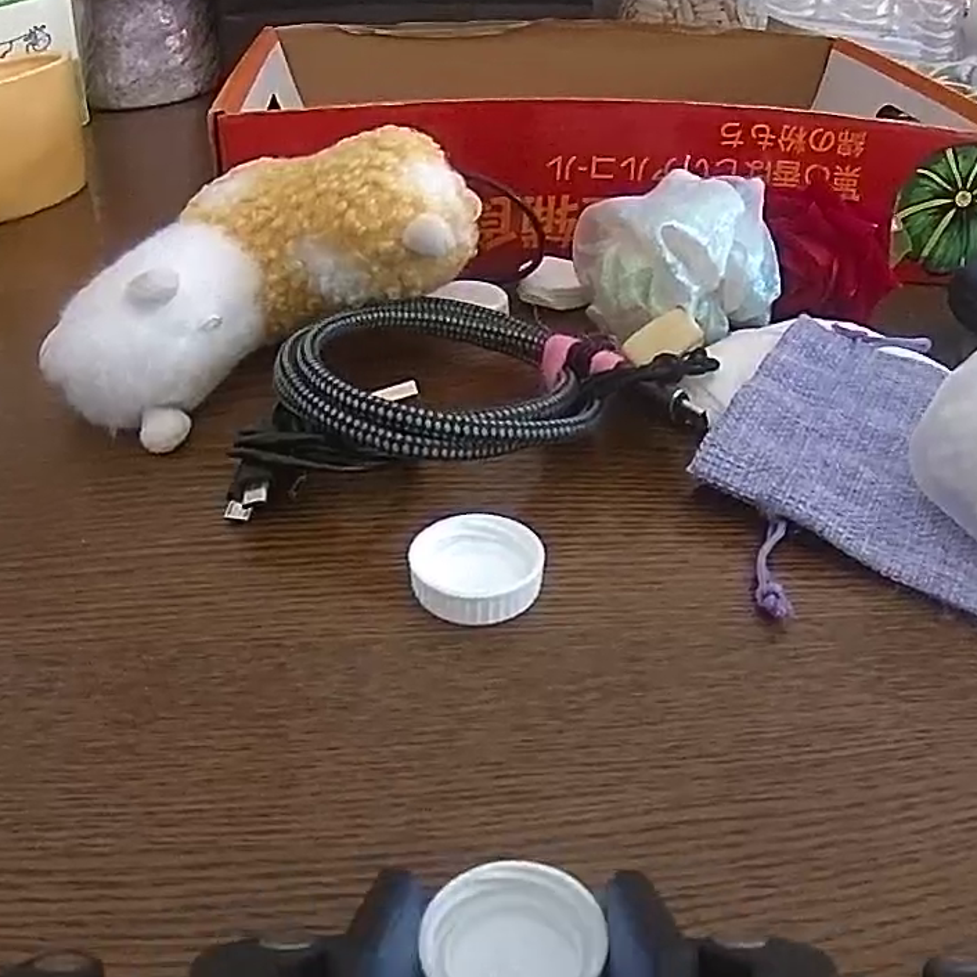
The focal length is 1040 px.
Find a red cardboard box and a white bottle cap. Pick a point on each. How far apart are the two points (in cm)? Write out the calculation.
Red cardboard box: pixel (563, 110), depth ≈ 32.4 cm
White bottle cap: pixel (471, 565), depth ≈ 22.8 cm
Gap across the image ≈ 16.9 cm
Depth gap = 32.4 - 22.8 = 9.6 cm
Total distance = √(gap across the image² + depth gap²) = √(16.9² + 9.6²) = 19.4 cm
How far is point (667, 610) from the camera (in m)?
0.232
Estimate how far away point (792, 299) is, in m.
0.322
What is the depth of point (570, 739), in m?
0.203
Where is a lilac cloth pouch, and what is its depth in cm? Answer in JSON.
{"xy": [810, 440], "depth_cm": 26.2}
